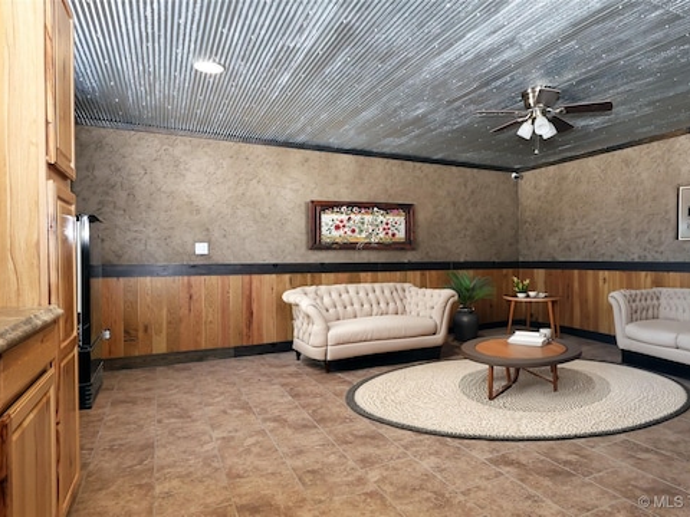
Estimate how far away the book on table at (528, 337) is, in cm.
386.7
